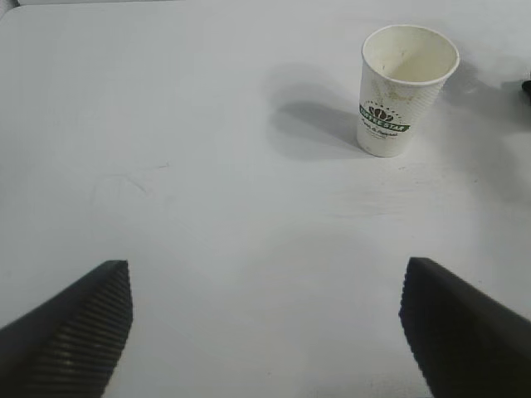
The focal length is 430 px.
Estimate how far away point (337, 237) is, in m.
0.407
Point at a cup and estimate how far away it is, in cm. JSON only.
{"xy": [403, 87], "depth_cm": 36.9}
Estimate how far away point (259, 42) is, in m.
0.590
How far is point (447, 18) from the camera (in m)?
0.620
